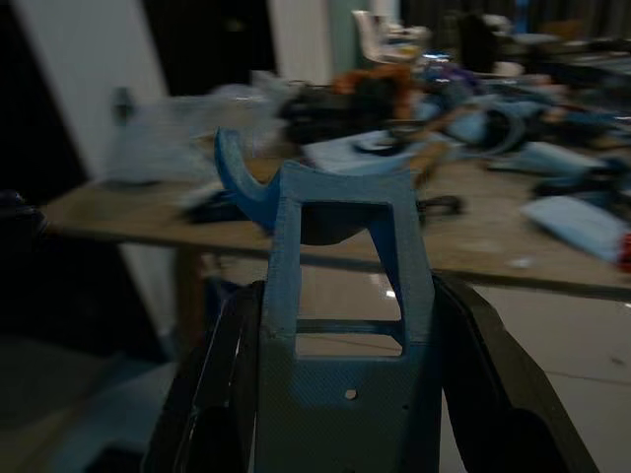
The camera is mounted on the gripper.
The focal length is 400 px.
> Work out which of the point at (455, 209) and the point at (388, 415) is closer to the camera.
point at (388, 415)
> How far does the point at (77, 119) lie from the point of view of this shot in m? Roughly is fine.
0.89
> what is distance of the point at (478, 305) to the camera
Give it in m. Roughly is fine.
0.08
